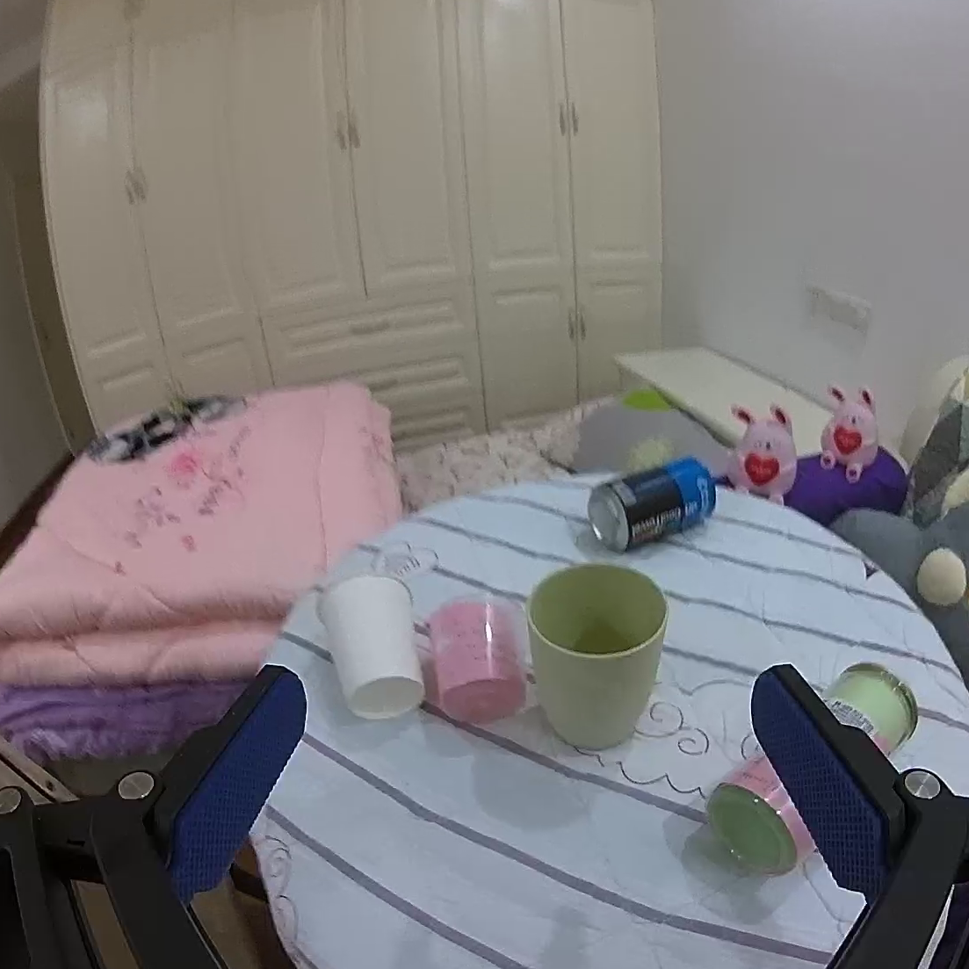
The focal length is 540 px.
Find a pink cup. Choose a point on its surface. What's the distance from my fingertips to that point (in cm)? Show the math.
Where the fingertips would meet: pixel (525, 655), depth ≈ 13.1 cm
Pink cup: pixel (471, 657), depth ≈ 32.4 cm
Ahead = object depth − fingertip depth = 32.4 − 13.1 = 19.3 cm
Right of the fingertips ≈ -3.3 cm
Down from the fingertips ≈ 5.3 cm
Total distance = √(ahead² + right² + down²) = √(19.3² + (-3.3)² + 5.3²) = 20.3 cm
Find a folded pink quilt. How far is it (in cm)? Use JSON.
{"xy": [186, 533], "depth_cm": 82.9}
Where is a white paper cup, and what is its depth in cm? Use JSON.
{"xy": [371, 647], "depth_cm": 33.0}
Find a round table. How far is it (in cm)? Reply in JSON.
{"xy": [501, 885], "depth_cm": 24.0}
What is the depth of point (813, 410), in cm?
138.3
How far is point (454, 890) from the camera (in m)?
0.24
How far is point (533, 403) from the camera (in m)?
2.15
